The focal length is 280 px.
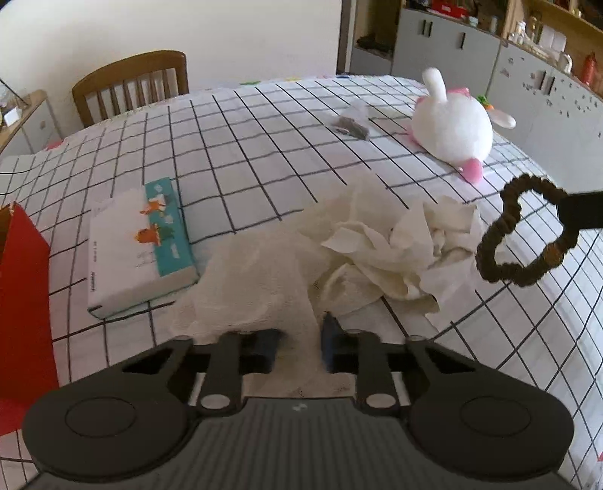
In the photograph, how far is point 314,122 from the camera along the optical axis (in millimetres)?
347

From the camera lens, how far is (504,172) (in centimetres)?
31.1

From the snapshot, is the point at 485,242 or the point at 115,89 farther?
the point at 115,89

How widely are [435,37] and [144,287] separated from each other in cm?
252.5

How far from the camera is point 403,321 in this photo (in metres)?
0.176

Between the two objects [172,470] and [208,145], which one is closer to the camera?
[172,470]

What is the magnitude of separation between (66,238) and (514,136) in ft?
7.399

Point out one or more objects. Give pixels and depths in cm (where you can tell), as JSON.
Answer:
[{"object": "scrunchie", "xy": [524, 234], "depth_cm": 23.7}, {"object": "cream mesh cloth", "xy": [256, 287]}, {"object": "small dark sachet", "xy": [352, 126], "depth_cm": 33.1}]

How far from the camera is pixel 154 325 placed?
0.167 meters

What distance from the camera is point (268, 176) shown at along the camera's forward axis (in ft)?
0.878

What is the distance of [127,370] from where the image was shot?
0.066 meters

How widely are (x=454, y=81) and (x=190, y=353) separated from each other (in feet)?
7.970

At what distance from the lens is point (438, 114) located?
0.263m

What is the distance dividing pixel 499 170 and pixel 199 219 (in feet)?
1.273

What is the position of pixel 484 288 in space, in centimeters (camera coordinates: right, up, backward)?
(15.2, -3.0, -19.3)

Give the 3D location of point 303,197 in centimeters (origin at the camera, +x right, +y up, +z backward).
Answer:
(0.4, 4.8, -25.0)

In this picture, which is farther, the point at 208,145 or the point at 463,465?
the point at 208,145

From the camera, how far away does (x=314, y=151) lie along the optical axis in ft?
0.985
